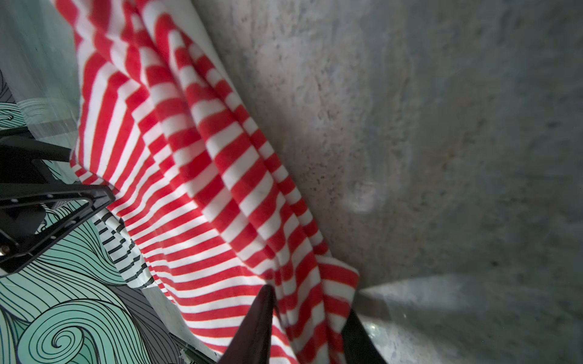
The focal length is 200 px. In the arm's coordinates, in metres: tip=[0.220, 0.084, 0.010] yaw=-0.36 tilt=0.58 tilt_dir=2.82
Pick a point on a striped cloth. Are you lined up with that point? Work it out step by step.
Striped cloth: at (211, 207)
Where the gripper would land: (295, 297)
Error right in the picture ~ -0.038 m
Error up in the picture ~ 0.037 m
Picture right, in the arm's axes = (cos(yaw), sin(yaw)) = (cos(-0.36), sin(-0.36)) = (0.936, -0.352)
Picture up, in the arm's axes = (-sin(yaw), cos(yaw)) = (0.352, 0.936)
Move = error right * picture right + error up * picture up = -0.038 * (0.936, -0.352) + 0.037 * (0.352, 0.936) = (-0.023, 0.048) m
Goal = tip + move = (0.220, 0.084) + (-0.023, 0.048) = (0.197, 0.132) m
Distance to move = sqrt((-0.023)**2 + 0.048**2) = 0.053 m
Lined up (within 0.02 m)? 0.053 >= 0.02, so no
